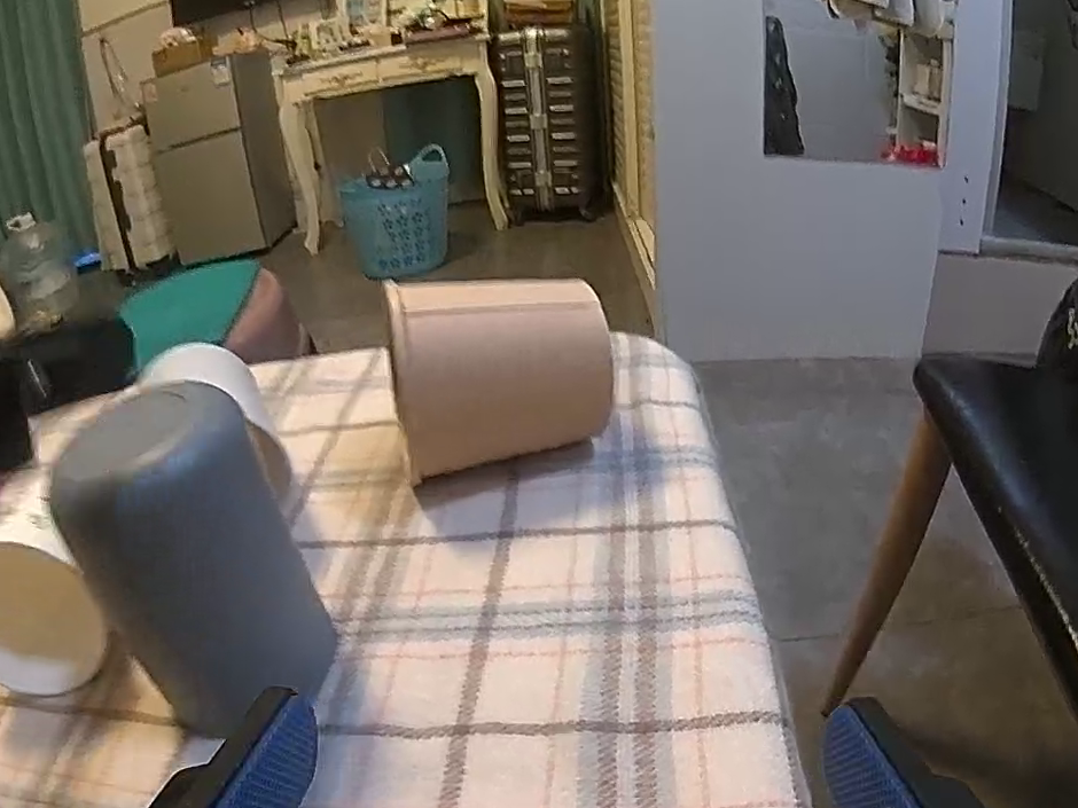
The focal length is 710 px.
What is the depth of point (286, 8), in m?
2.11
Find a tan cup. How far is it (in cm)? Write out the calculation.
Position in the image: (500, 367)
Edges: (394, 383), (611, 363)
Apparent size = √((611 − 394)² + (383 − 363)²) = 218 px
Real size ≈ 8.8 cm
Depth = focal length × real size ÷ apparent size = 710 × 8.8 ÷ 218 = 28.7 cm
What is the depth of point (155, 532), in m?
0.16
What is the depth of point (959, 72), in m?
1.05
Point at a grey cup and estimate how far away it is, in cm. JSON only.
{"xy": [162, 502], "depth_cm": 16.1}
